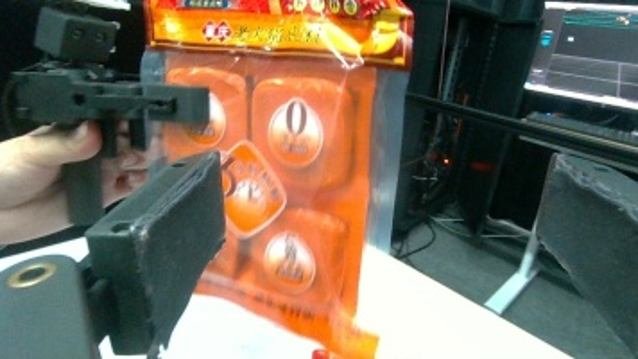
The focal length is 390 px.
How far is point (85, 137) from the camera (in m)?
0.245
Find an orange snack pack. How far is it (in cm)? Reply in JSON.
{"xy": [280, 20], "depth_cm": 22.1}
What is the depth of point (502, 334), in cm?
53.0
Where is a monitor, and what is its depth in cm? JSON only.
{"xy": [626, 56], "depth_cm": 137.9}
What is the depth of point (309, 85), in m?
0.215
